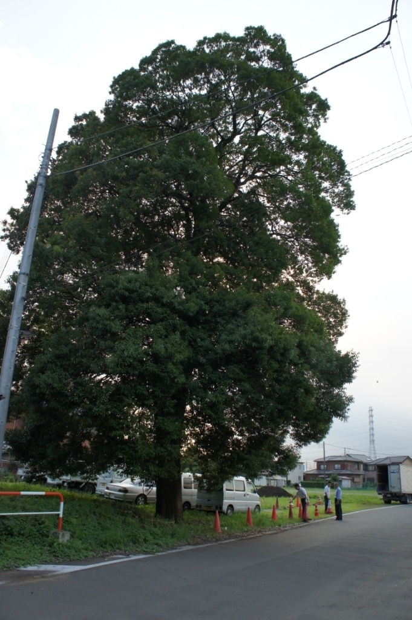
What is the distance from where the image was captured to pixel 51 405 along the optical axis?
468 inches

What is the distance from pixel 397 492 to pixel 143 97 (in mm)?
33660

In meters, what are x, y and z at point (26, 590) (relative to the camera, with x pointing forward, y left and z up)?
(7.05, 2.55, -3.98)

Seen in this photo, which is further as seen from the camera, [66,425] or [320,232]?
[320,232]

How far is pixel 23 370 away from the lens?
14891mm

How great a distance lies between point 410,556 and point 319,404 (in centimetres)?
414

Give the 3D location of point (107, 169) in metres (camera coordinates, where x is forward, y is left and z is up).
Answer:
(14.30, 2.82, 4.05)

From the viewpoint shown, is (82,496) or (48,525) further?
(82,496)

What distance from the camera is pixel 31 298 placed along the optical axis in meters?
14.0

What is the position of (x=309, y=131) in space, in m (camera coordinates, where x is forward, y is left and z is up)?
(16.39, -3.42, 5.91)

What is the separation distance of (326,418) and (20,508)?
7933mm

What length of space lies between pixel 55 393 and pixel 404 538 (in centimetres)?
1166

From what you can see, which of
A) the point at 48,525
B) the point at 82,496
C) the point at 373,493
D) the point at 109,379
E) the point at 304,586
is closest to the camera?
the point at 304,586

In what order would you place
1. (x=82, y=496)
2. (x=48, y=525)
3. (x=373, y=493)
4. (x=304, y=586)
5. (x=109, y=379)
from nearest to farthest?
1. (x=304, y=586)
2. (x=48, y=525)
3. (x=109, y=379)
4. (x=82, y=496)
5. (x=373, y=493)

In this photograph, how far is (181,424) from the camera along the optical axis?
1278 centimetres

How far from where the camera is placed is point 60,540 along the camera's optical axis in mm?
9750

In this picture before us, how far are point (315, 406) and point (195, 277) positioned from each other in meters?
4.85

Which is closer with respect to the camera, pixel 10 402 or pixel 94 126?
pixel 10 402

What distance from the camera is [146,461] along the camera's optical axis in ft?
40.1

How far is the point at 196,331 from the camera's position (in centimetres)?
1305

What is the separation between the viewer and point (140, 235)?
605 inches

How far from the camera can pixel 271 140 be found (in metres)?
16.2

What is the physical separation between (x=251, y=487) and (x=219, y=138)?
51.3 ft
